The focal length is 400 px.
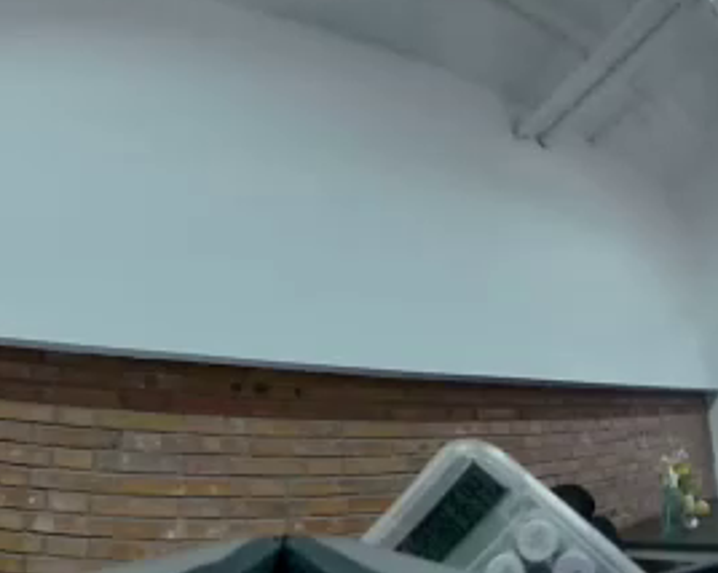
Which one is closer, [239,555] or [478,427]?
[239,555]

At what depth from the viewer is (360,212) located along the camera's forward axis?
137.4 centimetres

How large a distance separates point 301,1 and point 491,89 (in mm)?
1131

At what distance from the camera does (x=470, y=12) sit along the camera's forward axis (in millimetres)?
1858

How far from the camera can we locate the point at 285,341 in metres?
1.060

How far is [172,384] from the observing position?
39.50 inches

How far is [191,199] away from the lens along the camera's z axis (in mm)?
1114

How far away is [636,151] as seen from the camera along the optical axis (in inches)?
107.40

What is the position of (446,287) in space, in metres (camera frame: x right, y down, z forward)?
(0.298, 0.002, 1.405)

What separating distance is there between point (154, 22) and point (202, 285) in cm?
120.5

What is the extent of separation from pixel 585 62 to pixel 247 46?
156.8cm

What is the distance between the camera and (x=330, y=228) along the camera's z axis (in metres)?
1.287

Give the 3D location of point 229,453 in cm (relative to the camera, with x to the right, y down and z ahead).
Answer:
(-34.4, 45.5, 99.3)

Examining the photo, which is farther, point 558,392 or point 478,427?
point 558,392

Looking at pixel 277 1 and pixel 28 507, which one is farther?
pixel 277 1

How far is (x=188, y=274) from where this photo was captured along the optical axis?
1015 mm

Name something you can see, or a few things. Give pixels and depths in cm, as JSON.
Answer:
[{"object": "calculator", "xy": [515, 523], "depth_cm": 14.9}]

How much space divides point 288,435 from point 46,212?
0.934 metres
